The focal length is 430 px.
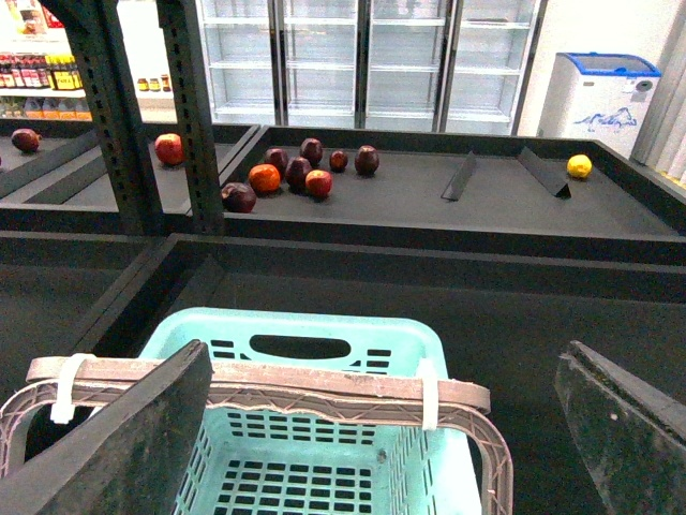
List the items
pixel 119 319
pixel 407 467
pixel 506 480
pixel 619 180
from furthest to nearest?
1. pixel 619 180
2. pixel 119 319
3. pixel 407 467
4. pixel 506 480

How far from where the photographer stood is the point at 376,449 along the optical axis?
0.526 m

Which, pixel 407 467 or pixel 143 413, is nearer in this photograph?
pixel 143 413

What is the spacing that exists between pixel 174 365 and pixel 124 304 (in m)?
0.669

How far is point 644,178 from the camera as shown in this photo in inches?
48.07

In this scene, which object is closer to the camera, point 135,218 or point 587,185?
point 135,218

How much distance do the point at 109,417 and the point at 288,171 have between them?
1229 millimetres

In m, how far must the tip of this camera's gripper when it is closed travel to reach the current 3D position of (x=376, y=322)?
0.365

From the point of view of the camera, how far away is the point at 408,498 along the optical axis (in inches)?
15.88

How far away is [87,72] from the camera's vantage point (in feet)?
2.356

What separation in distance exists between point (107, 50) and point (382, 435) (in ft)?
2.459

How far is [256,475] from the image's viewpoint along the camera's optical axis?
506 mm

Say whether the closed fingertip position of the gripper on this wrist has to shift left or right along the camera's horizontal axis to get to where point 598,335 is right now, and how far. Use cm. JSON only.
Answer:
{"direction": "right", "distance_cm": 42.8}

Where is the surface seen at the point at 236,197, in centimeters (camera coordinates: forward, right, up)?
(106.3, -26.3, 16.1)

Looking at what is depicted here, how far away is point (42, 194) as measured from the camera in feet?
3.765

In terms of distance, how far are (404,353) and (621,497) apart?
38.5 cm

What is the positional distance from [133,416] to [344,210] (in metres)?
1.096

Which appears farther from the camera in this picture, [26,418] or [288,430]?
[288,430]

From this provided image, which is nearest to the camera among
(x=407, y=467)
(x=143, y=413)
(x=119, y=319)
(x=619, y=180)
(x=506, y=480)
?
(x=143, y=413)

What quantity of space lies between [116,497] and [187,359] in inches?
1.07

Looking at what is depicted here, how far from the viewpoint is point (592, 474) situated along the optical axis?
87 mm

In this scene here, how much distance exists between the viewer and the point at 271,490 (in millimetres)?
489

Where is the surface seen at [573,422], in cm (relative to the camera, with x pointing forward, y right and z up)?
(9.2, 5.0, -3.5)

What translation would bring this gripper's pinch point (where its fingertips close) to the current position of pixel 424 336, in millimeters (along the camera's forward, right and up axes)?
(344, 77, -55)

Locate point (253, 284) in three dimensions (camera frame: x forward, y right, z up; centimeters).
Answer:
(84.0, -17.4, -4.3)

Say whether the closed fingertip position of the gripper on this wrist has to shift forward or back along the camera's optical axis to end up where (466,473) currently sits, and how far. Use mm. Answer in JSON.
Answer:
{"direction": "forward", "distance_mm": 212}

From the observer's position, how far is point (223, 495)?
48.1cm
